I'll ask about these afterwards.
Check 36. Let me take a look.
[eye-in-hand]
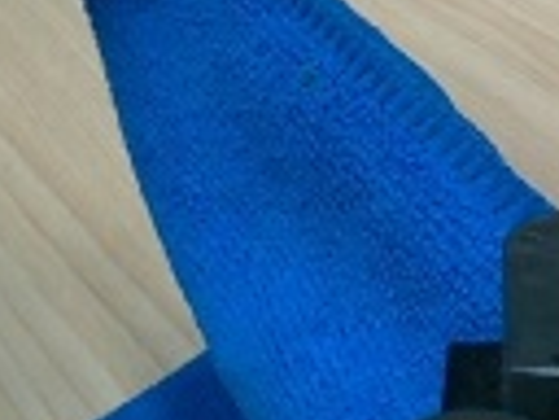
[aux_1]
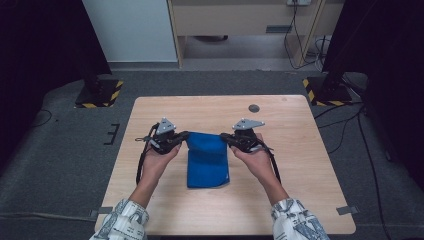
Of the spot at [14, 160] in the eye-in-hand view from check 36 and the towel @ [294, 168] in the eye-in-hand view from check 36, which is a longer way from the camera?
the spot at [14, 160] in the eye-in-hand view from check 36
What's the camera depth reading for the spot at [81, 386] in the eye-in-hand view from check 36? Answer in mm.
272 mm
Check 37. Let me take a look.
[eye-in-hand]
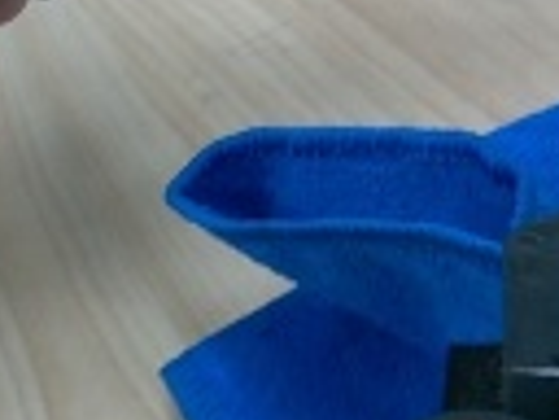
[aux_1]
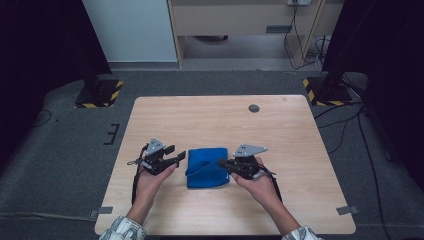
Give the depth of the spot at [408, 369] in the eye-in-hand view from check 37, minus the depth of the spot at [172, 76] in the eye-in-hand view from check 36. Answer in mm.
33 mm
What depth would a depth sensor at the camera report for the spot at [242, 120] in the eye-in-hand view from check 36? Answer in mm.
153 mm
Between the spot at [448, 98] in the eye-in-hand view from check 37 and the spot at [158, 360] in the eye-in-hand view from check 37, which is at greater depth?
the spot at [448, 98] in the eye-in-hand view from check 37
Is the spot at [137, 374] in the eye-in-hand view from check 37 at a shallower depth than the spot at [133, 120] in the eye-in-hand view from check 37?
yes
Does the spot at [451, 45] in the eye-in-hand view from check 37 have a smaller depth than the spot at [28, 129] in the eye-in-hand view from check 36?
yes
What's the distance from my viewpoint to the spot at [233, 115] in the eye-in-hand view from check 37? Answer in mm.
319 mm
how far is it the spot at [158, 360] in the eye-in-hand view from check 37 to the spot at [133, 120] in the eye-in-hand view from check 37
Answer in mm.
108 mm
